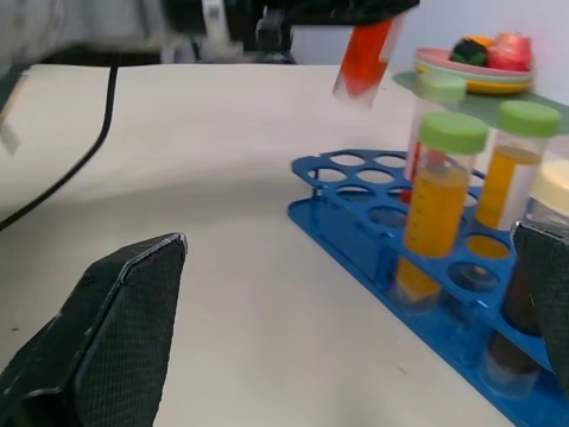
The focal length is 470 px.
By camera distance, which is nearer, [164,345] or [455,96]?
[164,345]

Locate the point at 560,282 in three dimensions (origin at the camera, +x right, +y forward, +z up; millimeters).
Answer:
(50, 81, -12)

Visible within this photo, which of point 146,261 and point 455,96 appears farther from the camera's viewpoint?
point 455,96

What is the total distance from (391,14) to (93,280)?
24.9 centimetres

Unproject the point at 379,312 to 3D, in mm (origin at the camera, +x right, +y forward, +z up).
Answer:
(59, 286, -61)

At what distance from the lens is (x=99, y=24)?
266mm

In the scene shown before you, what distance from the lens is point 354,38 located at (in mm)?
293

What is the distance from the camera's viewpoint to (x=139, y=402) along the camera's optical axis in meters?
0.07

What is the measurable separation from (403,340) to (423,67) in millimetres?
656

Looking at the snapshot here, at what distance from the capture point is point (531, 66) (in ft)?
2.46

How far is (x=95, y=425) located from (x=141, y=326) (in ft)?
0.06

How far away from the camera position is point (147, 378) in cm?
7.7

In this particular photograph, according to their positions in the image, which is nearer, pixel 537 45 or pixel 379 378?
pixel 379 378

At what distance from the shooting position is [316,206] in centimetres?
36.3

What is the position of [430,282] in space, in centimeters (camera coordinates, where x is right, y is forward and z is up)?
(8.3, 26.3, -3.9)

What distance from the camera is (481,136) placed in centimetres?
22.0

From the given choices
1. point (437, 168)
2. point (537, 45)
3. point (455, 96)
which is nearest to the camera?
point (437, 168)

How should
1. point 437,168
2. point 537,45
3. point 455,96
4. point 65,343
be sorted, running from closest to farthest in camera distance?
point 65,343
point 437,168
point 455,96
point 537,45

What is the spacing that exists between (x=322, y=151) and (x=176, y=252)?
0.41 m

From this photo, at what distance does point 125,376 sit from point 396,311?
232 millimetres

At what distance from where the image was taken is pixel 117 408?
0.07 meters

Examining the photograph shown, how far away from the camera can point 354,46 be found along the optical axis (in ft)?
0.97
